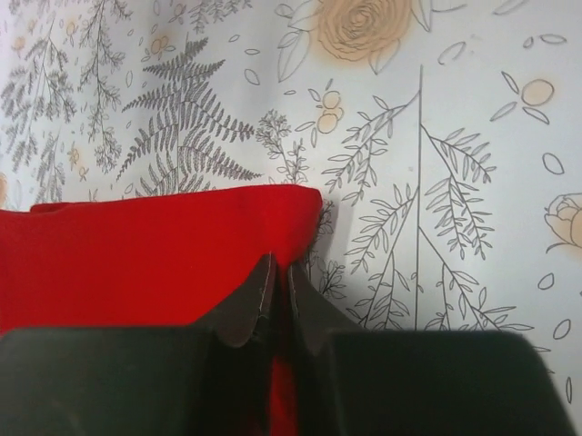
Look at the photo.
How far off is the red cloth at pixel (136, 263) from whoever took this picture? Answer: About 7.1 in
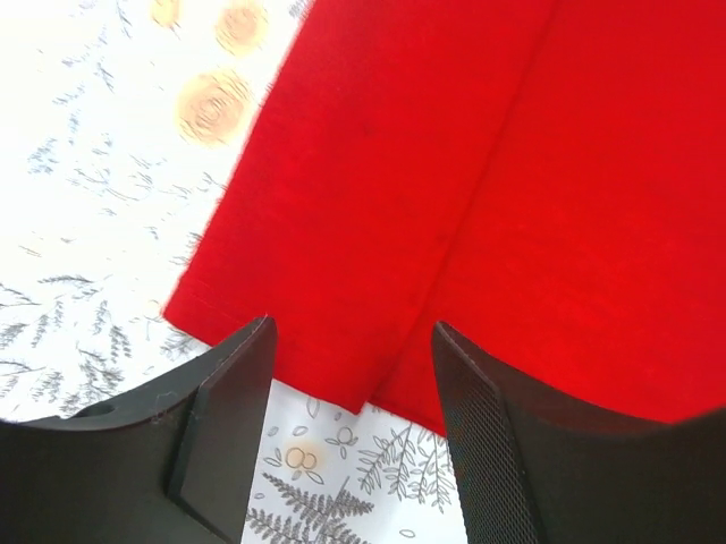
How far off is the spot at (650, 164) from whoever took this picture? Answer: About 7.3 in
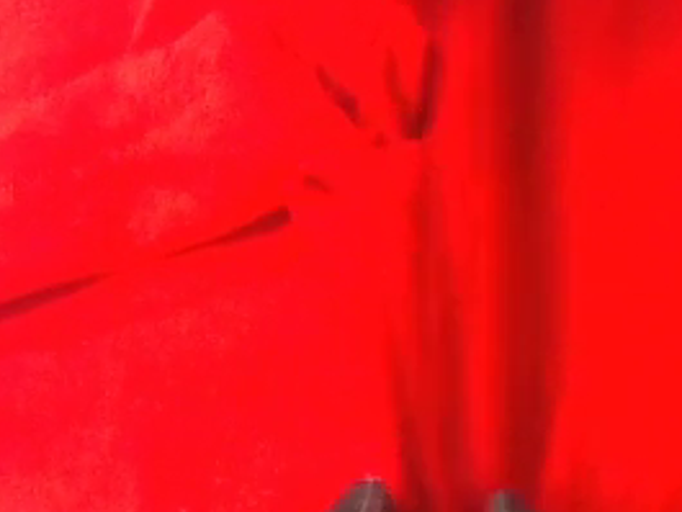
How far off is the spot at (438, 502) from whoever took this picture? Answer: About 6.0 in
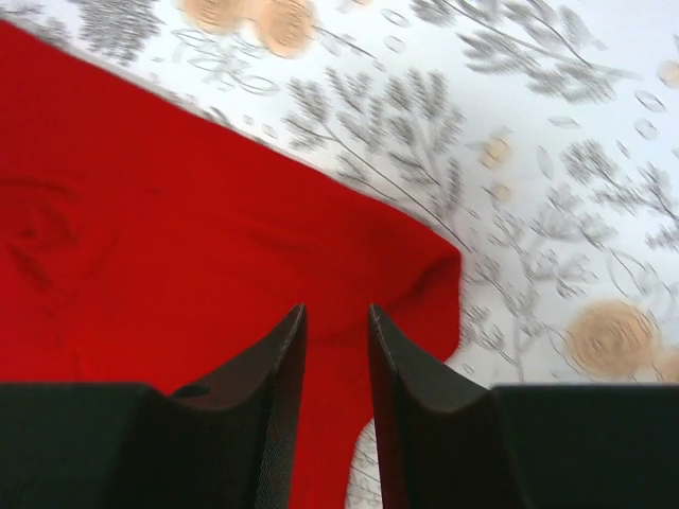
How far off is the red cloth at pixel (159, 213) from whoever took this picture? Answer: About 9.3 in
